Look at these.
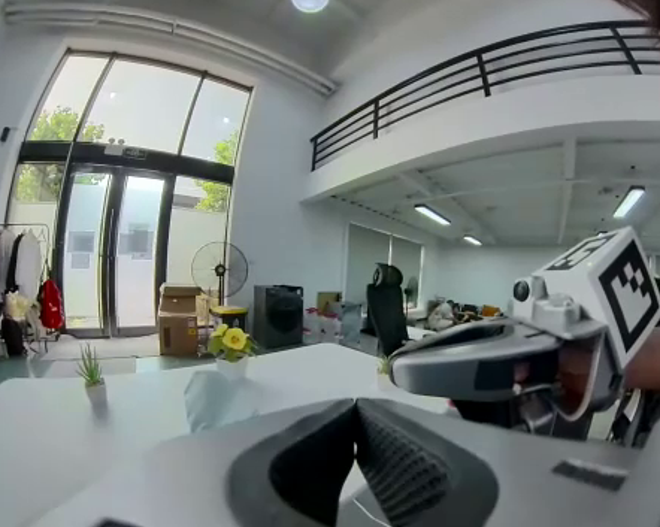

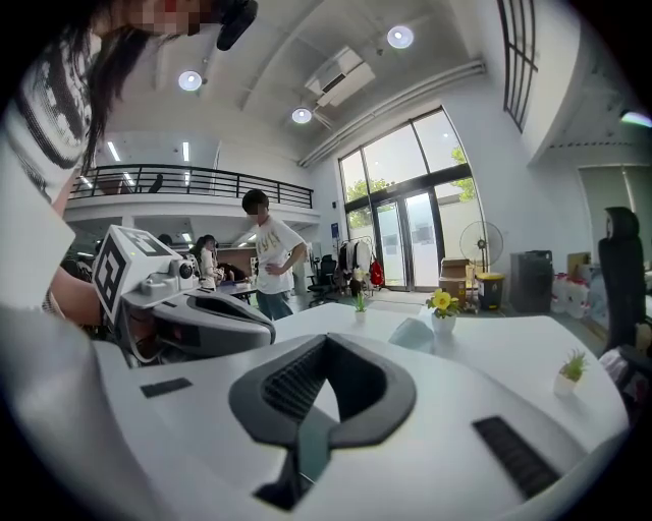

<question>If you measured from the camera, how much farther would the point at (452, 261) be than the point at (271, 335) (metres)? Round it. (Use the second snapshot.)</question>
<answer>2.3 m</answer>
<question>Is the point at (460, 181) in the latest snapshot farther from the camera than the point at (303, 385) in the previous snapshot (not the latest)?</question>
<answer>yep</answer>
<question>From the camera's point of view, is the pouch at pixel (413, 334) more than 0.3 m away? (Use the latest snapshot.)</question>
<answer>yep</answer>
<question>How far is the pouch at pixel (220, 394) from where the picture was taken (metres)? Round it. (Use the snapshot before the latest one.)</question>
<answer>0.4 m</answer>
